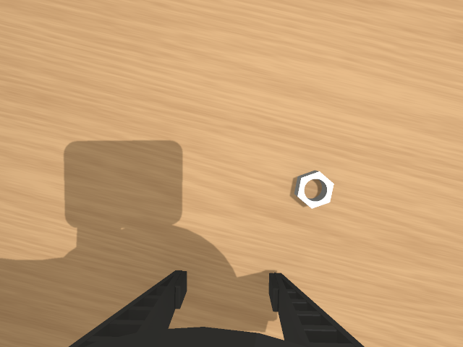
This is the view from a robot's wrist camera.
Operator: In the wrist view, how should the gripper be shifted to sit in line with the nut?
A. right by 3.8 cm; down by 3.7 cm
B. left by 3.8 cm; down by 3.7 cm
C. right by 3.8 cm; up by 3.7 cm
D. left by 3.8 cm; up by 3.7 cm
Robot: C
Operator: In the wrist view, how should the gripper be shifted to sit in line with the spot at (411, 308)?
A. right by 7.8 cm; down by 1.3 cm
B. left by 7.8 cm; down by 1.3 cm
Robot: A
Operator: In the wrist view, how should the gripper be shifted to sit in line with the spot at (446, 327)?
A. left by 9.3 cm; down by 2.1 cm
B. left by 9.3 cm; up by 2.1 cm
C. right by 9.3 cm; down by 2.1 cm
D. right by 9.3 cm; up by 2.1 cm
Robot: C
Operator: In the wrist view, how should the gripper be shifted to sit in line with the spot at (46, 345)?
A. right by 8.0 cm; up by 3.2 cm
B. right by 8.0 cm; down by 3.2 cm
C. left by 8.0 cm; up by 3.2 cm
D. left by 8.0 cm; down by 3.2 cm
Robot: D
